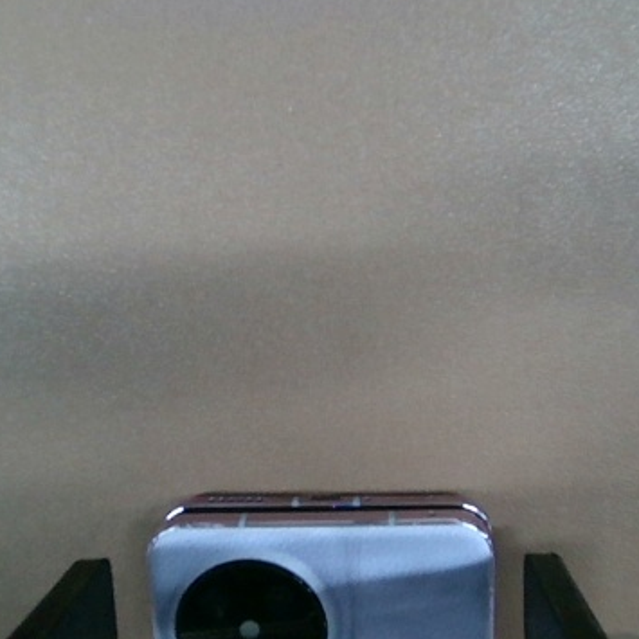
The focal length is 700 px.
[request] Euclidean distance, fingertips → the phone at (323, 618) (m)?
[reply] Approximately 0.022 m
